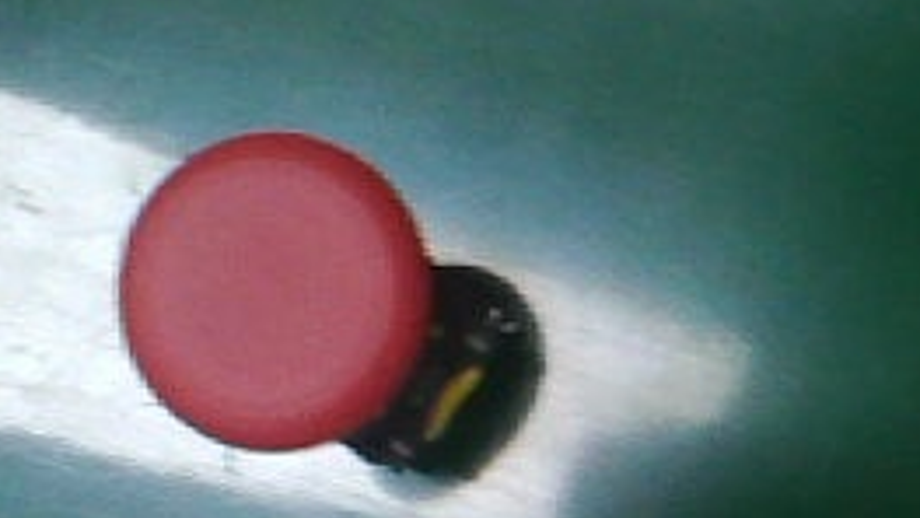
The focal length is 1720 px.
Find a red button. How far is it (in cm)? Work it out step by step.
Location: (274, 260)
Endpoints: (274, 134), (274, 449)
Apparent span = 449 − 134 = 315 px
Physical span ≈ 2.6 cm
Distance = focal length × physical span / apparent span = 1720 × 2.6 / 315 = 14.2 cm
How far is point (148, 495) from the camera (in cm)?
27.5
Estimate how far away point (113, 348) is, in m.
0.28
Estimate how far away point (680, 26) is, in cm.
27.3
